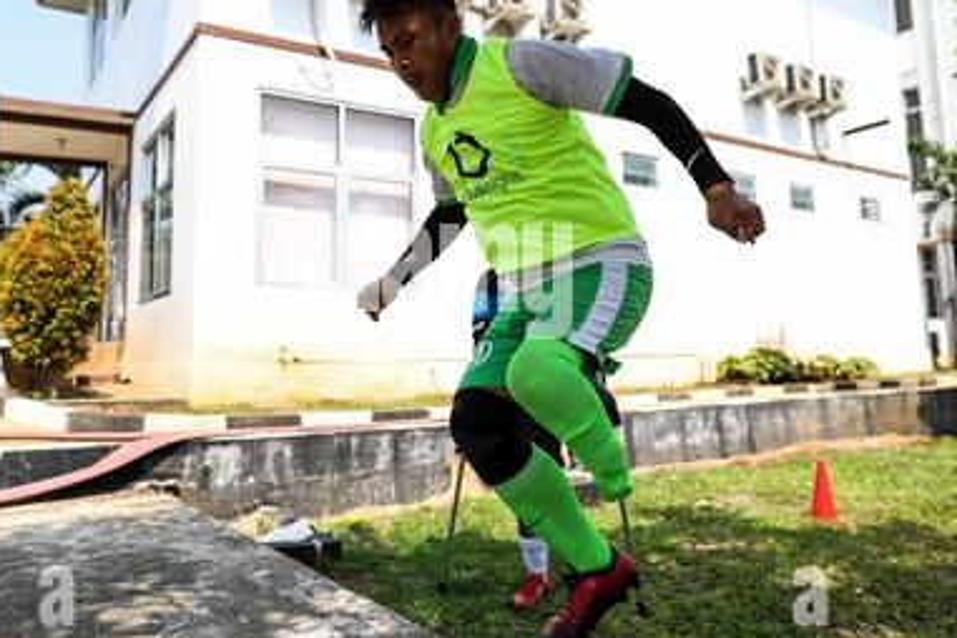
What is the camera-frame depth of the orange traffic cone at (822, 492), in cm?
416.4
